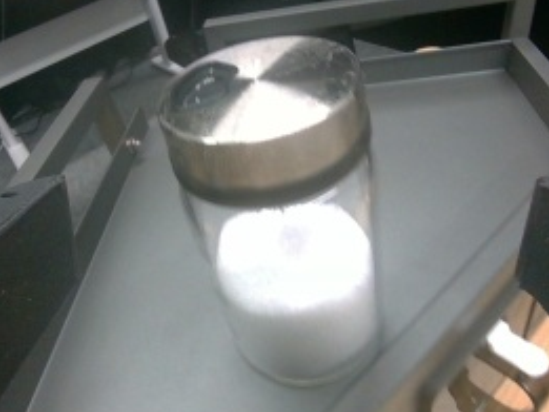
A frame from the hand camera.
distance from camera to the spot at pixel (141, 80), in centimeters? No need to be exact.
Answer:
202 cm
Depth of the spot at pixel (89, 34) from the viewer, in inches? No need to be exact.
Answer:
67 in
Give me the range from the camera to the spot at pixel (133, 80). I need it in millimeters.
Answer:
2030 mm
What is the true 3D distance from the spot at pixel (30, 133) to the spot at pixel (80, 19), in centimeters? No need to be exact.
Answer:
50 cm
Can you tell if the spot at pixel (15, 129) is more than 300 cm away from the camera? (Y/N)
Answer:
N
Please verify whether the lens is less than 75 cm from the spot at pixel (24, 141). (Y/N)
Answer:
N
